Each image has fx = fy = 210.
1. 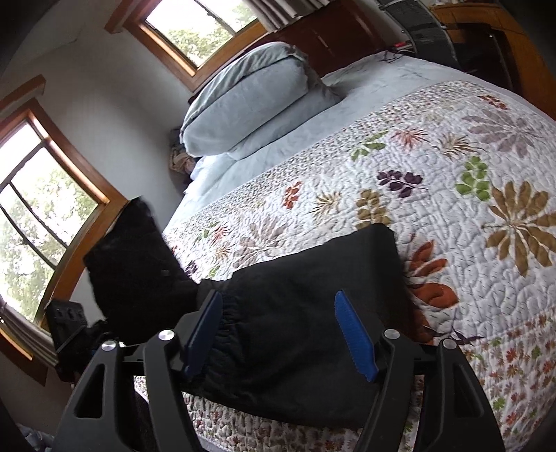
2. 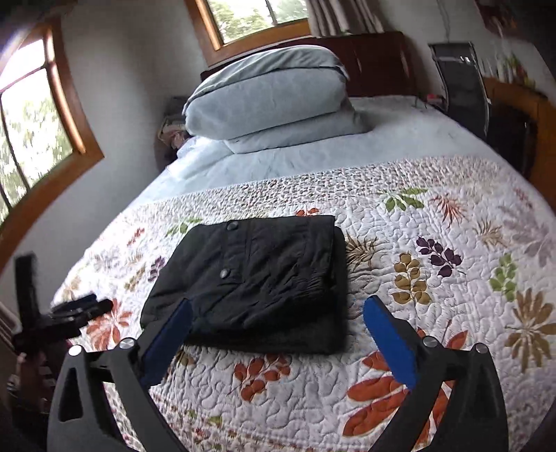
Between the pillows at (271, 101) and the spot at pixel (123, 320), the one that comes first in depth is the spot at pixel (123, 320).
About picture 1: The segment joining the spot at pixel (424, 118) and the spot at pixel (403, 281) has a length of 410 millimeters.
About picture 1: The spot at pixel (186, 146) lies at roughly 997 millimeters from the camera.
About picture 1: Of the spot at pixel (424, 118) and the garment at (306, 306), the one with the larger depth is the spot at pixel (424, 118).
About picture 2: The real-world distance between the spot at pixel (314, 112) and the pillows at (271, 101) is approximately 199 millimeters.
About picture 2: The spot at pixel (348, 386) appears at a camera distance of 191 millimeters.
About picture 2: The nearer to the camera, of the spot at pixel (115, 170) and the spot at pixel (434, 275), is the spot at pixel (434, 275).
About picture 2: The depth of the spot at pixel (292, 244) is 293 millimeters.
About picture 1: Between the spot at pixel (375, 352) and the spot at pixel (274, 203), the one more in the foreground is the spot at pixel (375, 352).
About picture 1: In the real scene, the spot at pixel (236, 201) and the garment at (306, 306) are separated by 623 millimeters, point to point.
